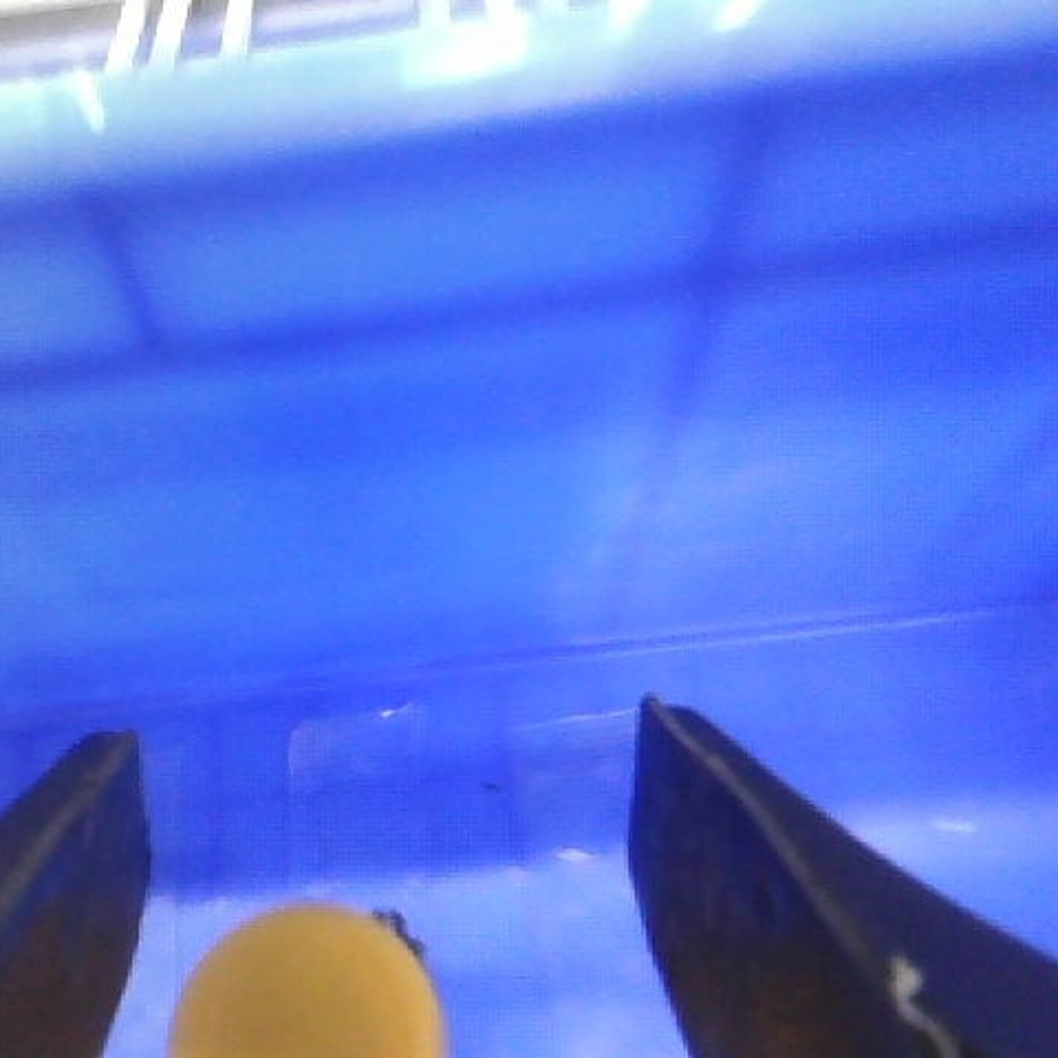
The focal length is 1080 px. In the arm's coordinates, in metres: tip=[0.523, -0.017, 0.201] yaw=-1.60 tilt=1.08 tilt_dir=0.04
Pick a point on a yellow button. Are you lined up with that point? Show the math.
Yellow button: pixel (311, 979)
Where the gripper would land, going straight down: (453, 993)
Gap right in the picture ≈ -0.021 m
Gap up in the picture ≈ 0.001 m
Picture right, in the arm's axes = (cos(yaw), sin(yaw)) = (cos(-1.60), sin(-1.60)) = (-0.029, -1.000)
Picture up, in the arm's axes = (-sin(yaw), cos(yaw)) = (1.000, -0.029)
Move = gap right × picture right + gap up × picture up = -0.021 × (-0.029, -1.000) + 0.001 × (1.000, -0.029) = (0.002, 0.021) m
New position = tip + move = (0.523, -0.017) + (0.002, 0.021) = (0.525, 0.004) m
Length of the move = √(0.002² + 0.021²) = 0.021 m
Lined up (within 0.02 m)? 0.021 ≥ 0.02, so no
